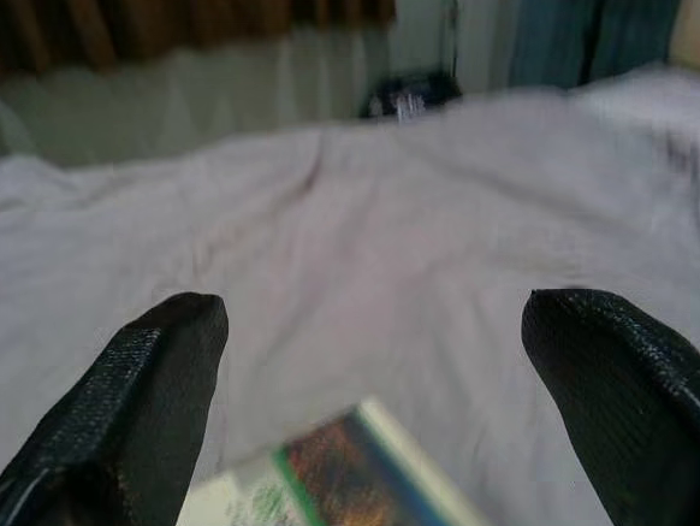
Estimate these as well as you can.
Along the camera's viewing axis, the surface at (x=614, y=135) is 92.2 centimetres out.
Of the surface at (x=27, y=172) and the surface at (x=588, y=237), the camera is closer to the surface at (x=588, y=237).
Between the surface at (x=518, y=238) and the surface at (x=470, y=130), the lens is nearest to the surface at (x=518, y=238).
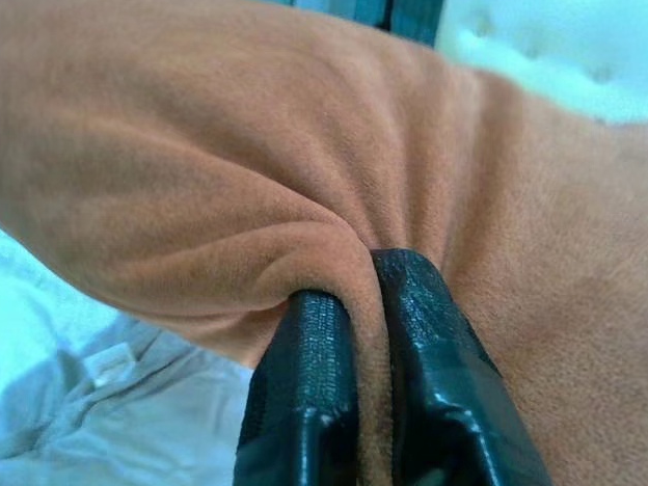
Along the camera's viewing axis, the surface at (x=299, y=320) is 6.6 centimetres out.
Of the surface at (x=253, y=35) and the surface at (x=644, y=222), the camera is closer to the surface at (x=644, y=222).
Between the surface at (x=398, y=304) and the surface at (x=86, y=182), the lens is nearest to the surface at (x=398, y=304).
